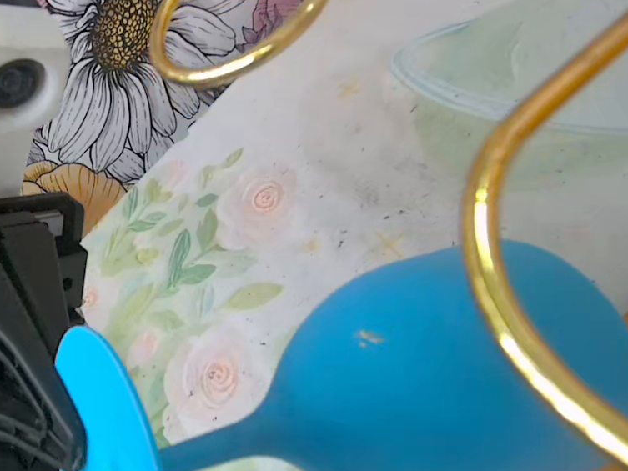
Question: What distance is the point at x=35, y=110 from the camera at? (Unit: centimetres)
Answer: Maybe 16.2 cm.

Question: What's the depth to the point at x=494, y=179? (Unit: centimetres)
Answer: 7.9 cm or so.

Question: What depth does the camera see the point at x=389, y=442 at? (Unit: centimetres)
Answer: The point at x=389, y=442 sits about 17.1 cm away.

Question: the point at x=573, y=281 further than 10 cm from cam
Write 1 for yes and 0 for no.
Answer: 1

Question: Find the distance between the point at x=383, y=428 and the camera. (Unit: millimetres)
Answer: Its depth is about 170 mm.

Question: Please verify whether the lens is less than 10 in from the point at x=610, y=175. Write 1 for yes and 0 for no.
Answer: 0

